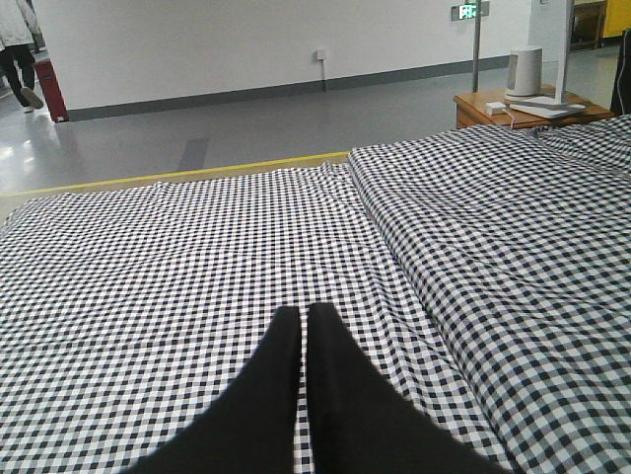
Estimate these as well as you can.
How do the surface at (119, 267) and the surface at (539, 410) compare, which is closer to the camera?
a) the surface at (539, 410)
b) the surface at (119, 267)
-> a)
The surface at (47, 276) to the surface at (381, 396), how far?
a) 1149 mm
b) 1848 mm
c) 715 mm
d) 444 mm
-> a)
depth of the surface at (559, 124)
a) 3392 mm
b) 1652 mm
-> b)
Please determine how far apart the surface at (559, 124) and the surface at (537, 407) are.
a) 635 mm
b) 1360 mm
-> b)
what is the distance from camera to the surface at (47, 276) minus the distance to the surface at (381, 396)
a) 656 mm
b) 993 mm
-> b)
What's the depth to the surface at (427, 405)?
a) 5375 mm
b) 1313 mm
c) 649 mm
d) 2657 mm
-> c)
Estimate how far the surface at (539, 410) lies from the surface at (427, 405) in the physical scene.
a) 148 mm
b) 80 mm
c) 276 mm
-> a)
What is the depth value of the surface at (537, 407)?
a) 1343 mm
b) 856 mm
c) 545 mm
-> c)
